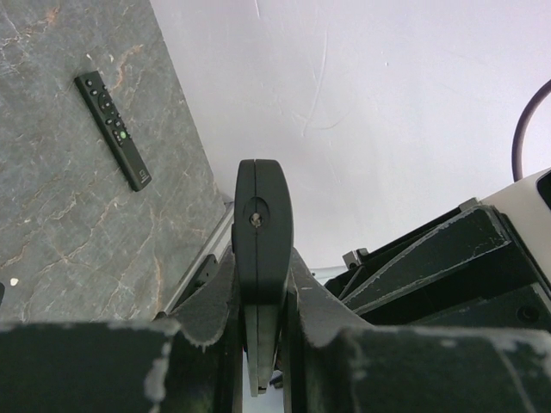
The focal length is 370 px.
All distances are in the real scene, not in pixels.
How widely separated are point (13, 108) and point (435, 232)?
37.1cm

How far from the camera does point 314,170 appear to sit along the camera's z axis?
0.784 meters

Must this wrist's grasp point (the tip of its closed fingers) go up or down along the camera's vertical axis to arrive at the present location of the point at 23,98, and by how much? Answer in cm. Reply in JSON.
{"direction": "up", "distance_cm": 12.3}

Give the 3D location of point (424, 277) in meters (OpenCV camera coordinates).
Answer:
(0.070, 0.033, 0.174)

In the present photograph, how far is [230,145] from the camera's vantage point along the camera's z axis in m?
0.785

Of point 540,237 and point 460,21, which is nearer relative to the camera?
point 540,237

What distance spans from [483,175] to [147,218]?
633 millimetres

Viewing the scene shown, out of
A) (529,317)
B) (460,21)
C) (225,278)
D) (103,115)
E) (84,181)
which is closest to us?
(225,278)

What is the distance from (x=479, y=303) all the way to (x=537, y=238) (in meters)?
0.045

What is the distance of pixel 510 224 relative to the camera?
18.1 centimetres

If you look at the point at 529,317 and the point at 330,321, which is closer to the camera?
the point at 330,321

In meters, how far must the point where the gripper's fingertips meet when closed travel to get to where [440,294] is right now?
0.094

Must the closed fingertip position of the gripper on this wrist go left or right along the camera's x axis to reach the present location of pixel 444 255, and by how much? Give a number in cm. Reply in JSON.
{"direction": "right", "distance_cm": 8.4}

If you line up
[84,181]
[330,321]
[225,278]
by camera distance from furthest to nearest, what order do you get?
1. [84,181]
2. [225,278]
3. [330,321]

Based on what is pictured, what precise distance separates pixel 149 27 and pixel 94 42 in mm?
167

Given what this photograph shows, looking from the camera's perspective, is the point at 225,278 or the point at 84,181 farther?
the point at 84,181

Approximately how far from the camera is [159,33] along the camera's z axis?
641 millimetres

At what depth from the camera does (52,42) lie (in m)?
0.397

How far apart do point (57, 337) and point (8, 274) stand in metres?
0.338

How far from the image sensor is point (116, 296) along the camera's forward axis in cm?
41.8

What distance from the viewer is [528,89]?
655mm

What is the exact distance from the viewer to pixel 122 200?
1.514 ft

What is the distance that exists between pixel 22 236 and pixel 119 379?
1.173ft

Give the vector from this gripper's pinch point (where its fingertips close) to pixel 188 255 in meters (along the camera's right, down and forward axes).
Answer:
(-0.135, 0.059, 0.439)

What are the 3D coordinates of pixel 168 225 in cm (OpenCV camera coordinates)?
(-16.0, 2.9, 54.9)

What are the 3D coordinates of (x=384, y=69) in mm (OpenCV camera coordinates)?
(199, -252, 681)

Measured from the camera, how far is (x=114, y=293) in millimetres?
416
